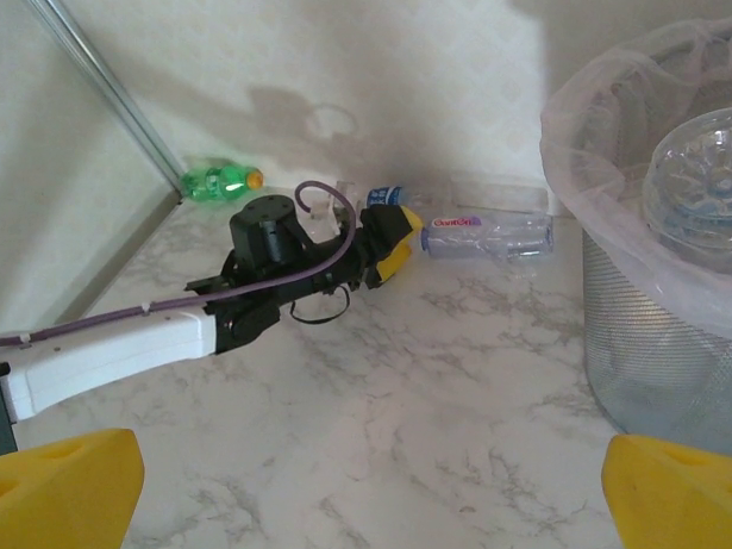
In the real scene, the spot at pixel <688, 540> and the spot at pixel <95, 403> are separated by 746 mm, point to point.
The spot at pixel <395, 135> has a depth from the camera of 637 mm.
As for the spot at pixel <643, 500> and the spot at pixel <95, 403>, the farther away is the spot at pixel <95, 403>.
The estimated depth of the spot at pixel <54, 154> from the camera is 773 mm.
The camera is separated from the spot at pixel <567, 31> by 437 mm.
